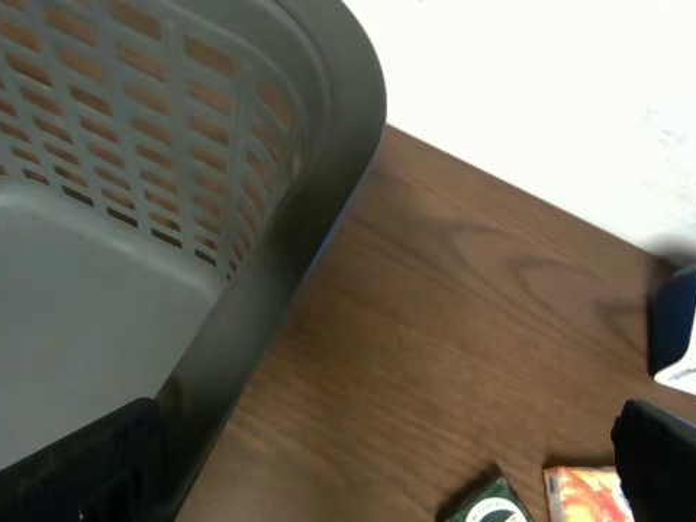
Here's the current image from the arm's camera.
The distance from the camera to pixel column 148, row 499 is 9.3cm.
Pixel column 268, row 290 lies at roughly 12.8cm from the camera.
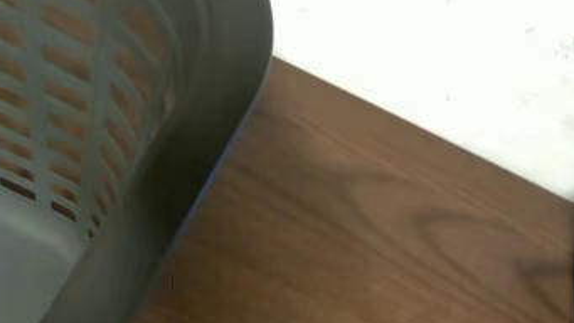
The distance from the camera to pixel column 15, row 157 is 32.5cm.
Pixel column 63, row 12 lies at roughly 21.8cm from the camera.
